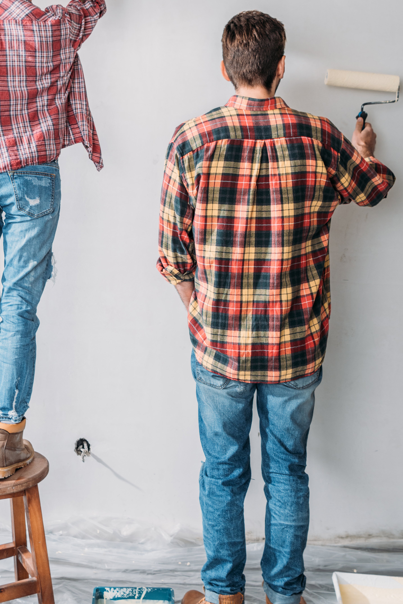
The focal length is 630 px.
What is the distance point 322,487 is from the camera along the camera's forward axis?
215cm

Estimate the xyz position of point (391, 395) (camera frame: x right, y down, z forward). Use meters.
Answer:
(0.60, 0.29, 2.12)

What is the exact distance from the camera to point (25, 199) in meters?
1.52

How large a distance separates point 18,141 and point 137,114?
19.7 inches

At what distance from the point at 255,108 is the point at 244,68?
0.10 metres

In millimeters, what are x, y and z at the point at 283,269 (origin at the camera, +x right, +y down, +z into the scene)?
(188, -79, 1475)

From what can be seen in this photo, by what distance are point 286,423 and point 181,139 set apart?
2.41ft

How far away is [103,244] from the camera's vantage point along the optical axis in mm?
1958

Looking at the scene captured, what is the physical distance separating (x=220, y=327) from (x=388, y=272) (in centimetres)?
78

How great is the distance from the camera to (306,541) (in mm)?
1963

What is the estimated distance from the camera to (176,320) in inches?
79.6

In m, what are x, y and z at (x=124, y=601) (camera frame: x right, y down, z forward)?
(-0.21, 0.78, 1.77)

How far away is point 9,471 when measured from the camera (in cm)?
159

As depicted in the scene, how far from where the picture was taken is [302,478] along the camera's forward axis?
1668 mm

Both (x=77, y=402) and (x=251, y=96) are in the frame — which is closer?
(x=251, y=96)

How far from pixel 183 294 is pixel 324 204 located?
417 mm

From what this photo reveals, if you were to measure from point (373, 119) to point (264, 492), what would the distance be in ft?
3.78

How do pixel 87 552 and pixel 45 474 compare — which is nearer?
pixel 45 474

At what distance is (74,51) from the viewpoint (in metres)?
1.57

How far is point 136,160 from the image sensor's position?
75.6 inches

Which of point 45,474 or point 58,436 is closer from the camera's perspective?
point 45,474
